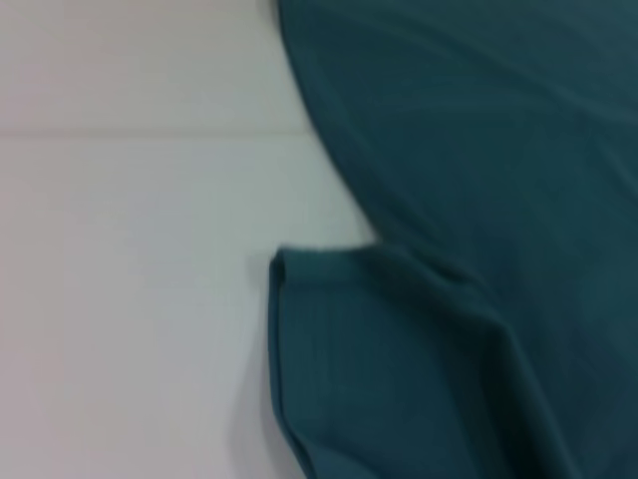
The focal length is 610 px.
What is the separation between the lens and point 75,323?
23.1cm

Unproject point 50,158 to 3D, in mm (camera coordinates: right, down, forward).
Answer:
(-122, -40, 284)

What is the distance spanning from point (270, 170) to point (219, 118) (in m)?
0.04

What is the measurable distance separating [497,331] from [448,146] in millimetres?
136

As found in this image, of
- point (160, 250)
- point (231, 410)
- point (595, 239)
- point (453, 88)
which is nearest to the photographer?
point (231, 410)

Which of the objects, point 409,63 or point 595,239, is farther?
point 409,63

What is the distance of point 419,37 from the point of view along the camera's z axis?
41.4 centimetres

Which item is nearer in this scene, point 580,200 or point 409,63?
point 580,200

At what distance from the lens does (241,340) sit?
23.9 centimetres

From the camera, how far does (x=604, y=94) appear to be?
1.330ft

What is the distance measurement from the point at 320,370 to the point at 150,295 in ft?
0.24

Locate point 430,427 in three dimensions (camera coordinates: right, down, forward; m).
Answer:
(0.044, 0.069, 0.228)

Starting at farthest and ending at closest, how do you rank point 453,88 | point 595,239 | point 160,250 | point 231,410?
point 453,88 > point 595,239 > point 160,250 > point 231,410

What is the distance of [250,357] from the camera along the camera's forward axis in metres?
0.23

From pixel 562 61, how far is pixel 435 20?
93 millimetres

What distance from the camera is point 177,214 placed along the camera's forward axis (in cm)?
27.6

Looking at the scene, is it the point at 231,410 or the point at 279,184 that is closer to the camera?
the point at 231,410

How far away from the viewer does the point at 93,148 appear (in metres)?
0.29

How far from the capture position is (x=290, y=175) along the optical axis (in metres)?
0.31

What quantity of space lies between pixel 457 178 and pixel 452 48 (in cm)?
13.2

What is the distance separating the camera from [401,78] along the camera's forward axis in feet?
1.24

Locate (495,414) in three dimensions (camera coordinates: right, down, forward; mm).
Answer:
(70, 66, 235)

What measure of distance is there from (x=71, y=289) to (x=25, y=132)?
0.319 ft
